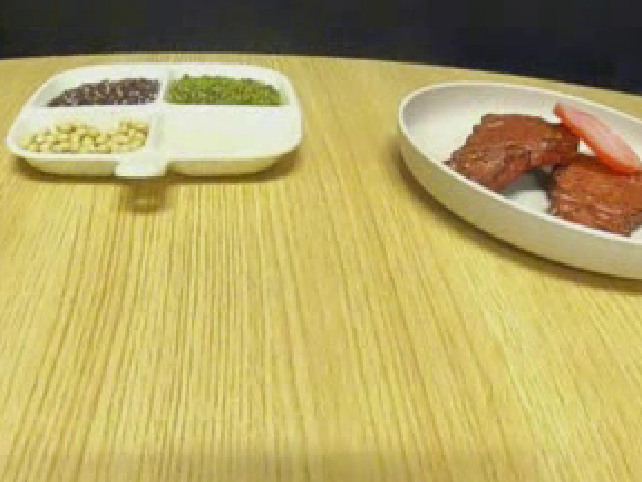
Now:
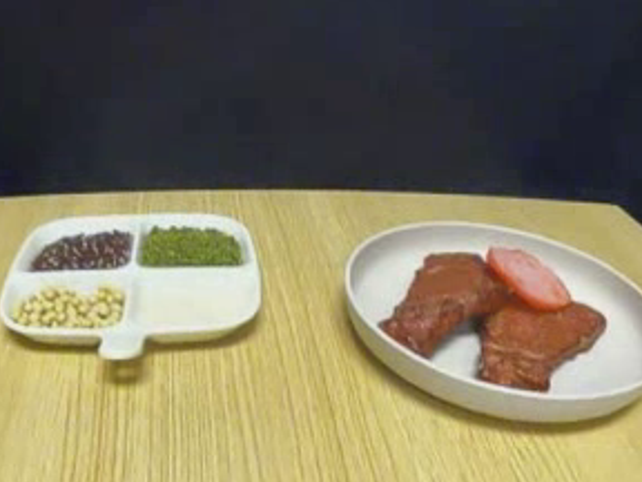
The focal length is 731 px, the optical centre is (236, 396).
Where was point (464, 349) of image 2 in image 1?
[531, 199]
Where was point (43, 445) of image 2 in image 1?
[43, 268]
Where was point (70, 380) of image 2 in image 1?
[81, 208]
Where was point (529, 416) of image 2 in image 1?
[610, 267]
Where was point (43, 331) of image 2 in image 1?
[54, 158]
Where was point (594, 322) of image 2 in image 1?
out of view
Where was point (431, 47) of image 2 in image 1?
out of view
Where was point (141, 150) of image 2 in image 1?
[175, 17]
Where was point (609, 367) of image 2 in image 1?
out of view
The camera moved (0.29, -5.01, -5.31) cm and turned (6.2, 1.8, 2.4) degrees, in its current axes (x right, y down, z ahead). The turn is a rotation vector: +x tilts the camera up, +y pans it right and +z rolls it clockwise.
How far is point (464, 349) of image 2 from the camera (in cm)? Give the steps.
Match in image 1: (531, 199)
Lens distortion: too large to triangulate
Estimated depth ≈ 40.5 cm
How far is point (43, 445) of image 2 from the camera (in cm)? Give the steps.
Match in image 1: (43, 268)
Lens distortion: too large to triangulate
Estimated depth ≈ 34.4 cm
